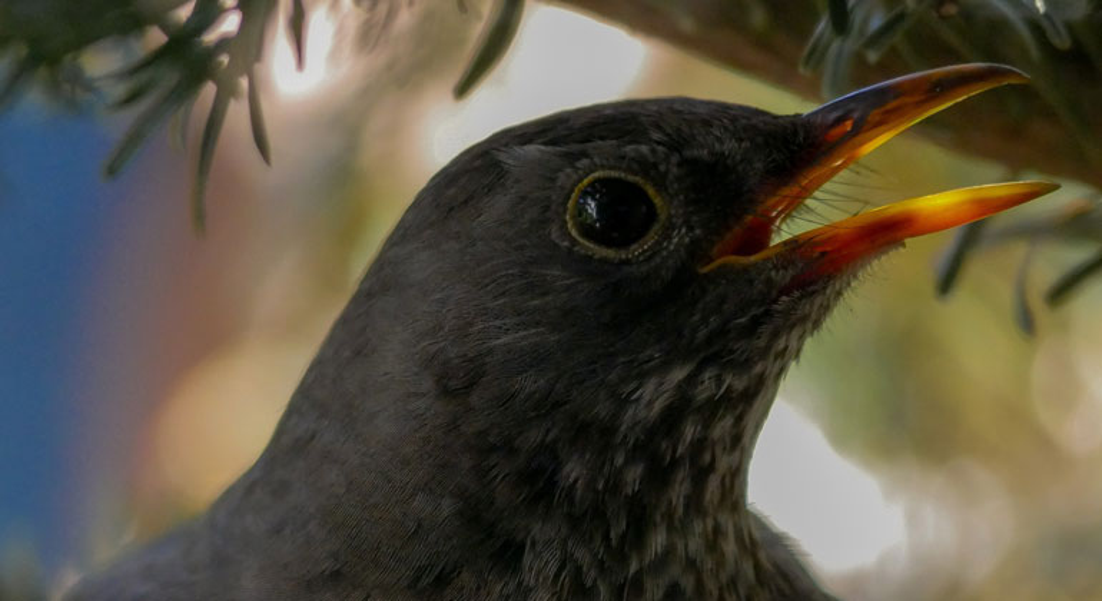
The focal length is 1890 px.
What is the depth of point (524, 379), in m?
0.199
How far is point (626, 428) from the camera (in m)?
0.199
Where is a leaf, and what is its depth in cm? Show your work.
Location: (208, 153)
Endpoints: (196, 231), (223, 82)
Apparent size = sqrt((223 - 196)^2 + (231 - 82)^2) = 151 px
Physical size: about 1.4 cm
Depth = focal length * physical size / apparent size = 1890 * 1.4 / 151 = 17.5 cm
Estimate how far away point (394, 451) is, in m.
0.203
